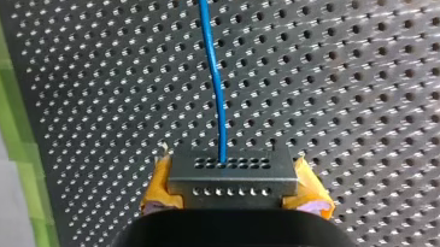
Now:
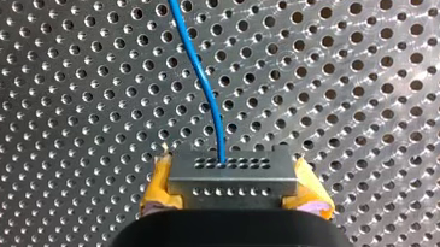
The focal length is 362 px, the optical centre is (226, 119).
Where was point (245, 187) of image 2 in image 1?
moved
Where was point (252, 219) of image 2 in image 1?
on the gripper
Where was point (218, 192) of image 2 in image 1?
moved
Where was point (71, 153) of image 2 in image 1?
hidden
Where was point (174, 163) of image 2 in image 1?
on the gripper
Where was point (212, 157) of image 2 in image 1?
on the gripper
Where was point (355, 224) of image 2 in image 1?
out of view
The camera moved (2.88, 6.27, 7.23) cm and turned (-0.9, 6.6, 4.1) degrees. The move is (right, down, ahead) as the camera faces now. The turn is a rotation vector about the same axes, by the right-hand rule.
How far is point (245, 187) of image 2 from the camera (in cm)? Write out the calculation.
Same point in image 1: it moved, so can't triangulate
Depth: about 12.3 cm
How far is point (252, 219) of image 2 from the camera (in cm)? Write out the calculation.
Same point in image 1: it moves with the camera, so can't triangulate
Depth: about 8.6 cm
